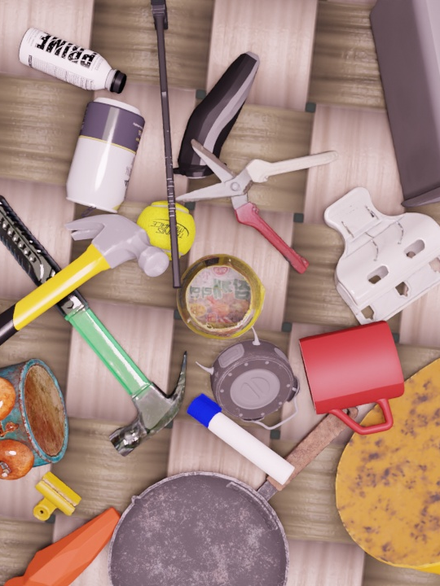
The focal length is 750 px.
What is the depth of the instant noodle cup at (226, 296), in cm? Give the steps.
Endpoints: (176, 296), (264, 296)
Actual size ≈ 9.4 cm
Size in pixels = 264 - 176 = 88 px
Distance = focal length · actual size / size in pixels = 750 · 9.4 / 88 = 80.1 cm
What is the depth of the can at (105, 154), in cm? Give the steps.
Endpoints: (119, 101), (90, 207)
Actual size ≈ 12.0 cm
Size in pixels = √((119 - 90)² + (207 - 101)²) = 110 px
Distance = focal length · actual size / size in pixels = 750 · 12.0 / 110 = 81.8 cm
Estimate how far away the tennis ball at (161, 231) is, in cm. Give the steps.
Endpoints: (136, 223), (195, 223)
Actual size ≈ 6.4 cm
Size in pixels = 195 - 136 = 59 px
Distance = focal length · actual size / size in pixels = 750 · 6.4 / 59 = 81.4 cm
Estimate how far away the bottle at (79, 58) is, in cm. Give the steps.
Endpoints: (20, 43), (125, 85)
Actual size ≈ 12.4 cm
Size in pixels = √((125 - 20)² + (85 - 43)²) = 113 px
Distance = focal length · actual size / size in pixels = 750 · 12.4 / 113 = 82.3 cm
